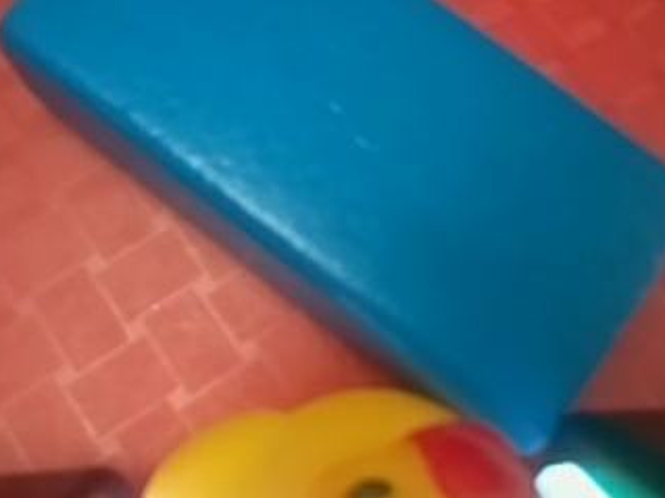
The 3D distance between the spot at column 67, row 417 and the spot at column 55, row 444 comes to 3 mm.
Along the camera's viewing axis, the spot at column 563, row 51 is 87 mm out.
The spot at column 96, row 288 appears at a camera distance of 76 mm.
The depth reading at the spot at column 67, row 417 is 72 mm.
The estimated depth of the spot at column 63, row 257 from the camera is 76 mm.
